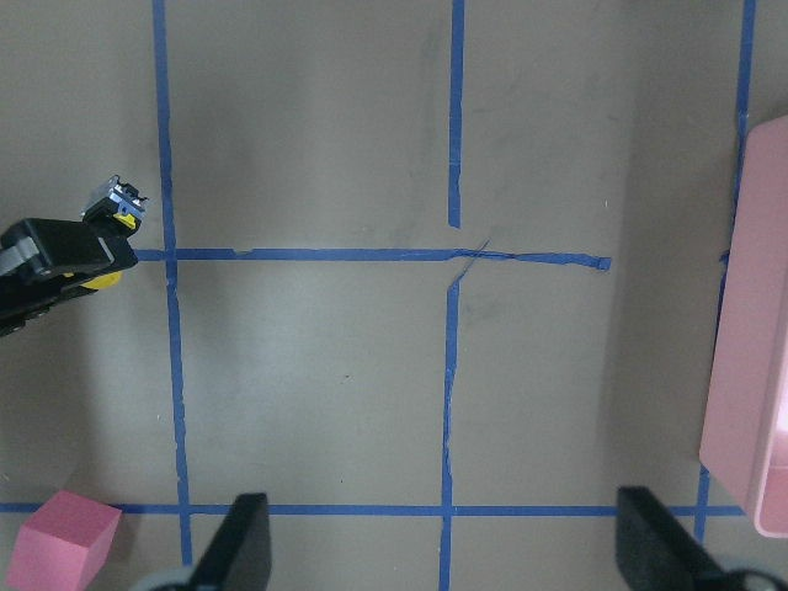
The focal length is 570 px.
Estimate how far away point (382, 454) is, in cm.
51.4
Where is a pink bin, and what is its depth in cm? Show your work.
Position in the image: (745, 430)
Opposite edges: (744, 163), (744, 509)
Size in the image = 509 - 163 = 346 px
True size: about 27.5 cm
Depth = focal length * true size / size in the image = 570 * 27.5 / 346 = 45.3 cm
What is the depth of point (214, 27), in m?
0.455
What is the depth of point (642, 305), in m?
0.491
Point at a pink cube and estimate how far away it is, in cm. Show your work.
Position in the image: (62, 548)
Opposite edges: (20, 533), (104, 562)
Size in the image = sqrt((104 - 20)^2 + (562 - 533)^2) = 89 px
True size: about 7.5 cm
Depth = focal length * true size / size in the image = 570 * 7.5 / 89 = 48.0 cm
